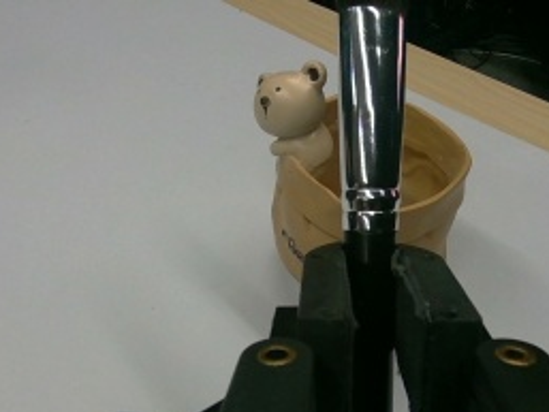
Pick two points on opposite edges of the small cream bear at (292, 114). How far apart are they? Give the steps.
Real size ≈ 3.0 cm
Edges: (288, 71), (296, 156)
Size in the image = √((296 - 288)² + (156 - 71)²) = 85 px
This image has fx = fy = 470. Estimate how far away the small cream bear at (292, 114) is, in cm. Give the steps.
Depth = focal length · real size / size in the image = 470 · 3.0 / 85 = 16.6 cm
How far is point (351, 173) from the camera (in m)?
0.084
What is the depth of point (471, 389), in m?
0.070
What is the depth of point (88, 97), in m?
0.347
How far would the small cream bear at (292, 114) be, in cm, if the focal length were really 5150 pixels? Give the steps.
Depth = focal length · real size / size in the image = 5150 · 3.0 / 85 = 181.8 cm
